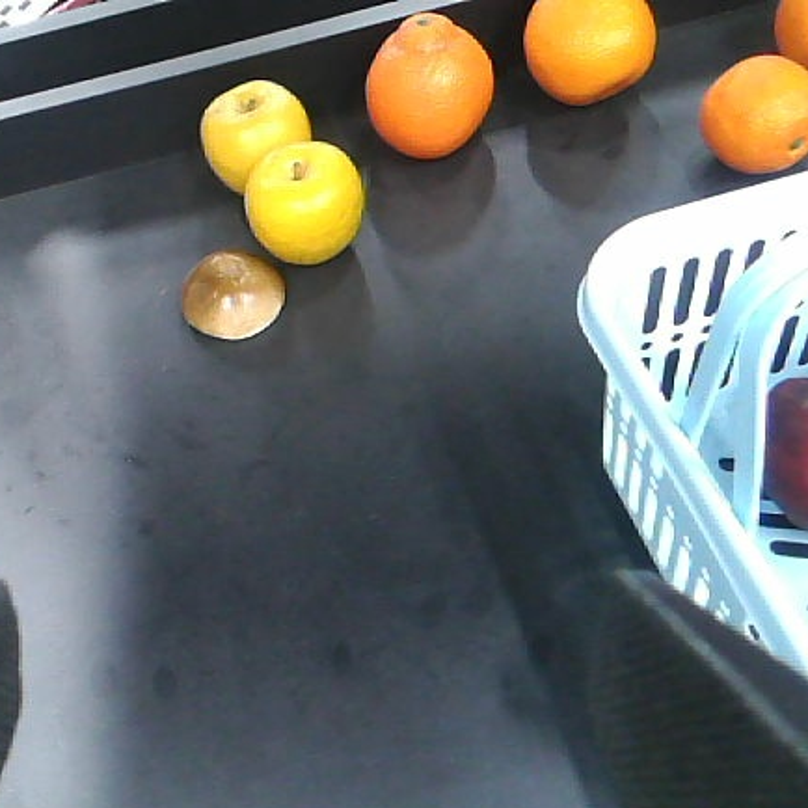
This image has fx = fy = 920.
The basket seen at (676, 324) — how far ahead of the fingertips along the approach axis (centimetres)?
34.6 centimeters
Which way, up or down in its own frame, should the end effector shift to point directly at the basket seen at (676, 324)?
Down
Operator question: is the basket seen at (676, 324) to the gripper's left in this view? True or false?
False
